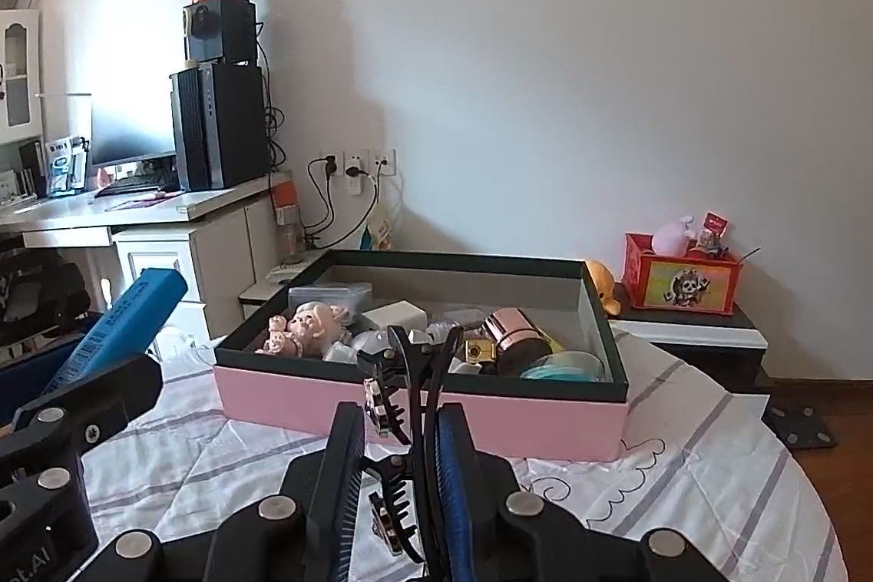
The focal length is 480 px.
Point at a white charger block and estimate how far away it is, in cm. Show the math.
Position in the image: (402, 312)
Edges: (363, 312), (427, 317)
Size in pixels = √((427 − 363)² + (317 − 312)²) = 64 px
Physical size ≈ 5.9 cm
Distance = focal length × physical size / size in pixels = 480 × 5.9 / 64 = 44.2 cm
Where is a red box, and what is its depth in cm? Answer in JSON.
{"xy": [701, 284], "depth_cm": 111.8}
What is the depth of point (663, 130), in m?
1.180
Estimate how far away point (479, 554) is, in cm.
6.6
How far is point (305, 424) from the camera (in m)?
0.318
